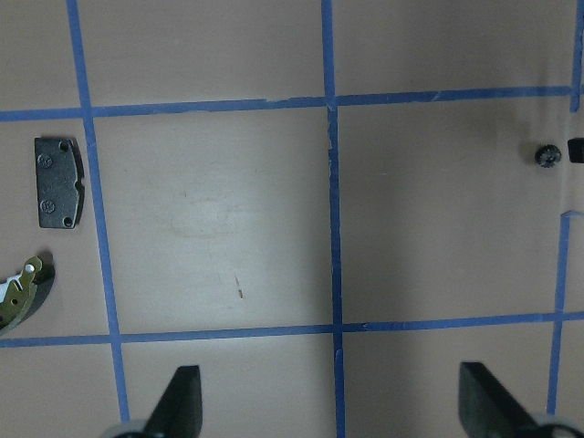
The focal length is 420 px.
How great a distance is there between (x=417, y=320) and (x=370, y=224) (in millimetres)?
120

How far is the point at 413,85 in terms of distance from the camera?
41.3 cm

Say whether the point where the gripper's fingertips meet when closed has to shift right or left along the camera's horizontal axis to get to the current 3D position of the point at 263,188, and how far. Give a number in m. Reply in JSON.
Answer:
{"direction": "left", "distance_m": 0.044}

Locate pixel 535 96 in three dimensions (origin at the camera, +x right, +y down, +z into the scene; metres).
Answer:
(0.237, -0.123, 0.416)

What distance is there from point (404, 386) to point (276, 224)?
23.3 cm

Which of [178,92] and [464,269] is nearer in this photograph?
[178,92]

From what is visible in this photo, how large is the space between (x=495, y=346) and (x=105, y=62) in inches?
19.72

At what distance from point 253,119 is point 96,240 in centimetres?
20.5

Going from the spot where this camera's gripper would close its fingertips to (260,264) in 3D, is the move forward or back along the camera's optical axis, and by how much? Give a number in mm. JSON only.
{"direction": "forward", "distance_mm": 285}

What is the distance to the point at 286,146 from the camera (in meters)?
0.422

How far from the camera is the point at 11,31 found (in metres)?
0.399

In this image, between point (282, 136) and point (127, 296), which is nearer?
point (282, 136)

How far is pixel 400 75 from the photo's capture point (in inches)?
16.18

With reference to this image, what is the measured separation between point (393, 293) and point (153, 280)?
25.5cm

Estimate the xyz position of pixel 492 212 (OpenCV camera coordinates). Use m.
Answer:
(0.204, -0.009, 0.437)

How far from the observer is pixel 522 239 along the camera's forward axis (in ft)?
1.455

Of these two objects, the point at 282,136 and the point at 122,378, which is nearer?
the point at 282,136

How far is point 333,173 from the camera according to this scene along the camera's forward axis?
42.8 cm

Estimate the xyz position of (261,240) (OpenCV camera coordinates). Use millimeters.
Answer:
(-34, 21, 440)

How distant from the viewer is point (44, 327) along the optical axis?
1.493ft

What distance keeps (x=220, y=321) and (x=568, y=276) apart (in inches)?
14.84

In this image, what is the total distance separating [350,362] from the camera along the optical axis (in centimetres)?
46.7

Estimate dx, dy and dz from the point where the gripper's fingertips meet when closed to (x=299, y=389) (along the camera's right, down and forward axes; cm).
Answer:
(-0.7, 13.1, 31.2)

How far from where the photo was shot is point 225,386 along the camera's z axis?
0.471 meters

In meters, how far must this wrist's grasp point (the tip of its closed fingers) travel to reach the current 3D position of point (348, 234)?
0.287
